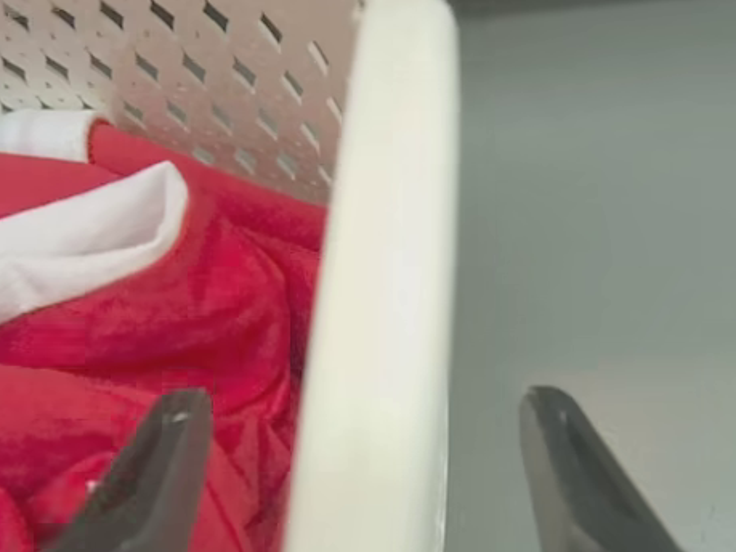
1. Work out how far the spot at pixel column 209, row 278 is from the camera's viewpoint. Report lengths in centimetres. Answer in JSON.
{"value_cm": 17.3}
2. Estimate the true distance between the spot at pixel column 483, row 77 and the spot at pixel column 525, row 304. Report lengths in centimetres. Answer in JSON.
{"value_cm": 7.9}
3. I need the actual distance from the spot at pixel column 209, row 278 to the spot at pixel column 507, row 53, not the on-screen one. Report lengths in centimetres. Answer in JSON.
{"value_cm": 13.6}
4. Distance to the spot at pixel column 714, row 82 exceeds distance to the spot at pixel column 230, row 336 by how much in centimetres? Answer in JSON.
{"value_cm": 5.9}
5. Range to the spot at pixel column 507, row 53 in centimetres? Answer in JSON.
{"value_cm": 26.0}
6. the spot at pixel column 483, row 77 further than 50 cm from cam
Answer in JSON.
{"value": false}
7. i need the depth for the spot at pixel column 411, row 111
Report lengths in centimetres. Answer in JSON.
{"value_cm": 8.0}
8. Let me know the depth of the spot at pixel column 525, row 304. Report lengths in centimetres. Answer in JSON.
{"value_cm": 22.0}
